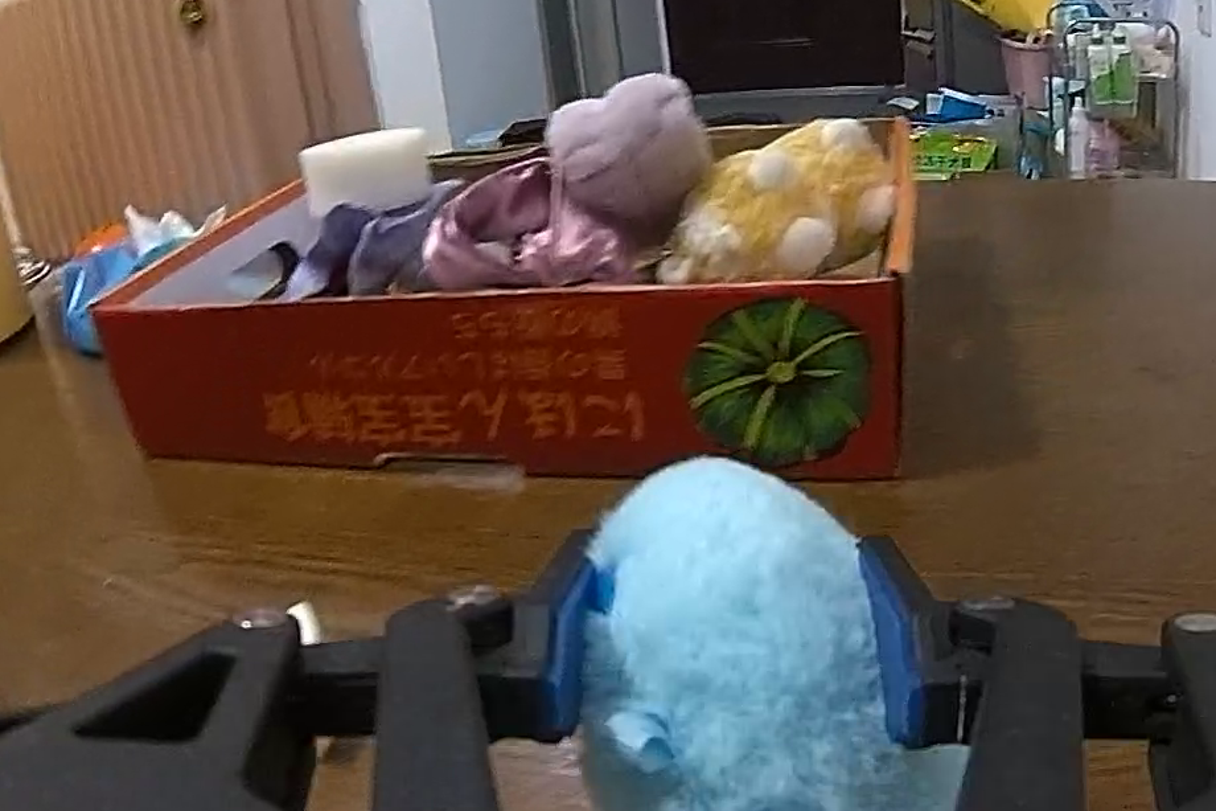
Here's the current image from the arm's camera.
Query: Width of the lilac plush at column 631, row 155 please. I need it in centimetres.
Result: about 5.7 cm
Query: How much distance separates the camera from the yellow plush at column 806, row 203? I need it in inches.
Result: about 14.1 in
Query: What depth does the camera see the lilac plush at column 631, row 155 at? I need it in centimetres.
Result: about 35.2 cm
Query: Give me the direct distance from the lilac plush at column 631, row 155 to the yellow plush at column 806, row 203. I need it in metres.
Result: about 0.066 m
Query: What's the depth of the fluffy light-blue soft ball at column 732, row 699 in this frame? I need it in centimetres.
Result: about 10.5 cm
